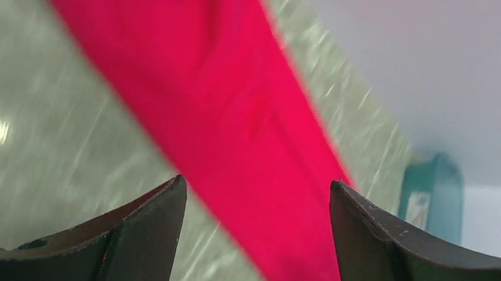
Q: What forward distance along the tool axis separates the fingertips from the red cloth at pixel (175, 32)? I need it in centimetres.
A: roughly 25.7 centimetres
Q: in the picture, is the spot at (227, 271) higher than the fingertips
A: no
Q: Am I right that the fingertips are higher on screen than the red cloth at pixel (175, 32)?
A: no
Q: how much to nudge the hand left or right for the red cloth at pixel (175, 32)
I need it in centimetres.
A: 10.5 centimetres left
